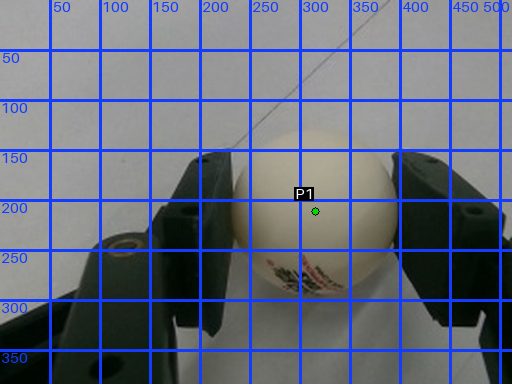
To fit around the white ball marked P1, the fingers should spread 37 millimetres.
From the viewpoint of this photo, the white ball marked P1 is 82 millimetres away.
